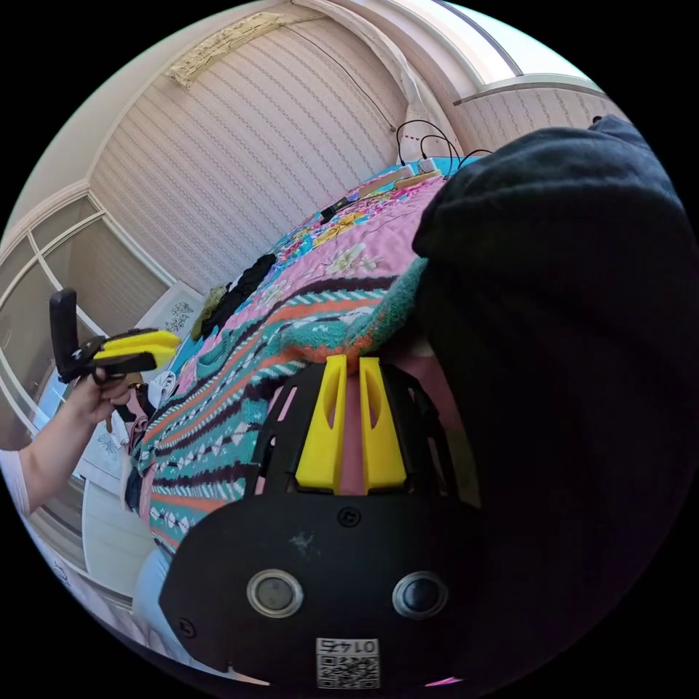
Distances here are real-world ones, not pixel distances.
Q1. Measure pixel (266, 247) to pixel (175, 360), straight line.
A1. approx. 1.230 meters

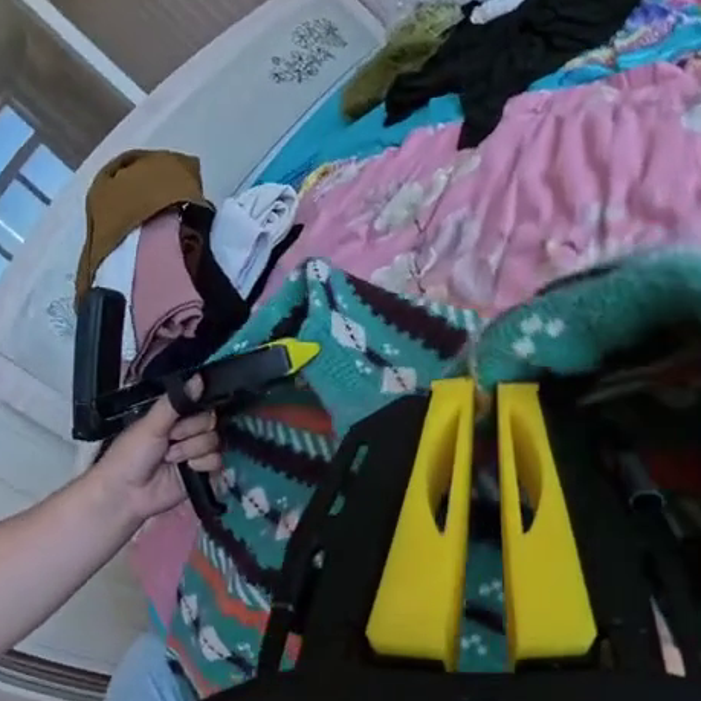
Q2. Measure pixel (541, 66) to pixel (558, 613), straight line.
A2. approx. 0.726 meters

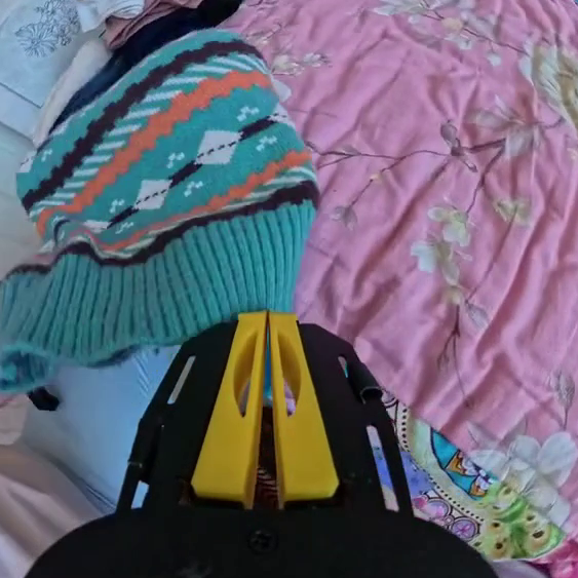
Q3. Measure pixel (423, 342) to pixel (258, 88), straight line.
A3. approx. 0.256 meters

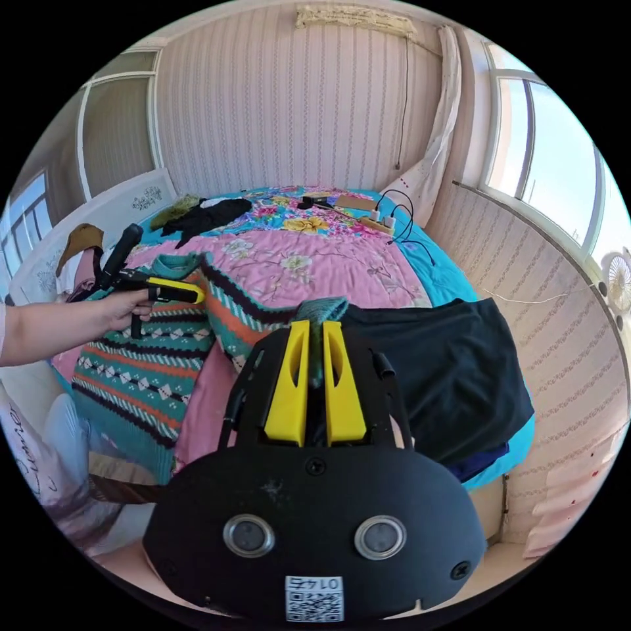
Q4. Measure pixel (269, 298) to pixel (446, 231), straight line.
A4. approx. 1.640 meters

